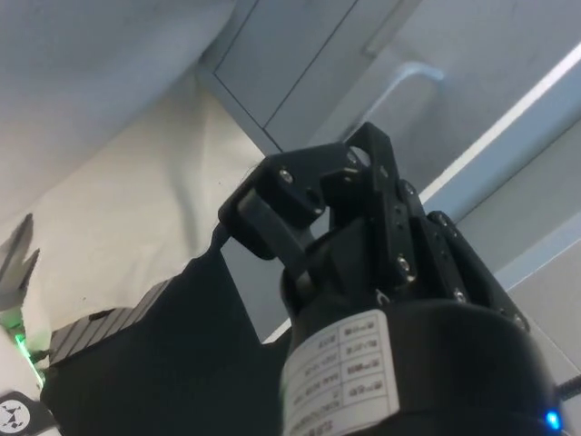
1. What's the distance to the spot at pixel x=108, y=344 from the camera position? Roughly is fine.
1124mm
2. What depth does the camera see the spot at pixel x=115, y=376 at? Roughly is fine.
1108mm
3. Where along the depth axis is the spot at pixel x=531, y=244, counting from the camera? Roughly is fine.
404mm
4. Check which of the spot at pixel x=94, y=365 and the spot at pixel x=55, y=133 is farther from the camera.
the spot at pixel x=94, y=365
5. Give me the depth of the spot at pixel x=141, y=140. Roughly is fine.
585mm
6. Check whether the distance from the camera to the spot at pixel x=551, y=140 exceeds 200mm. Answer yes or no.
yes
